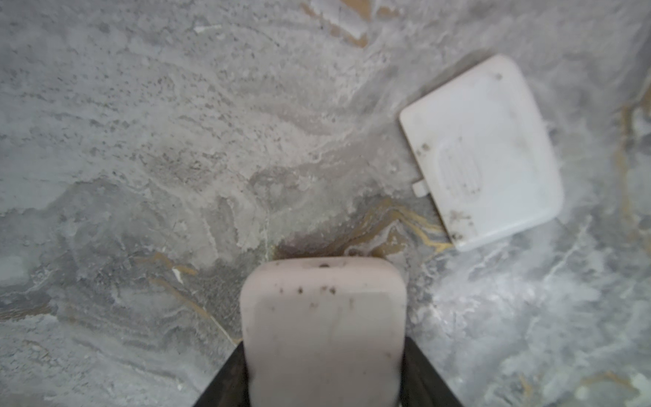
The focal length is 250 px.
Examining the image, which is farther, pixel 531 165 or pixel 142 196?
pixel 142 196

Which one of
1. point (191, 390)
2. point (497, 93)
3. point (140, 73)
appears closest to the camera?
point (497, 93)

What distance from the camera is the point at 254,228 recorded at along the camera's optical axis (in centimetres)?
9.6

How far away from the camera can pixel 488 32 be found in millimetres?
75

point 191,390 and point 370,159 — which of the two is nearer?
point 370,159

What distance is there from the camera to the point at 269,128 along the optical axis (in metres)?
0.09

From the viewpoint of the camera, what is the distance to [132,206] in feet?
0.34

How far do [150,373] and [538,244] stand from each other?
171 mm

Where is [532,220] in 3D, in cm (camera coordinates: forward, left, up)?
(7.7, -6.4, -0.5)

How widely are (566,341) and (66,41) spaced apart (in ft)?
0.69

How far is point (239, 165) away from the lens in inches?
3.66

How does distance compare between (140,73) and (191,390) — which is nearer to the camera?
(140,73)

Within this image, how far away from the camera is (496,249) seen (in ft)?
0.28

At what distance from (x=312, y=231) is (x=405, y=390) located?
0.06 m

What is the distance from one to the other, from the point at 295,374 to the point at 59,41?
0.14m

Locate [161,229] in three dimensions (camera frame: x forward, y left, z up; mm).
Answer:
(102, 68, -10)

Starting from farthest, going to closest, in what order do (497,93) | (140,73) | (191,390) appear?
(191,390) → (140,73) → (497,93)

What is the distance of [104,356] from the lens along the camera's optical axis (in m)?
0.12

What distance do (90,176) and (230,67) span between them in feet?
0.24

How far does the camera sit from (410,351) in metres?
0.08

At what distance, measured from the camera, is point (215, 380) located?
72mm

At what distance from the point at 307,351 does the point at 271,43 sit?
94 millimetres

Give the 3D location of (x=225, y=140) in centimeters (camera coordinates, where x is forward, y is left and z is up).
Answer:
(9.2, 3.7, 2.1)
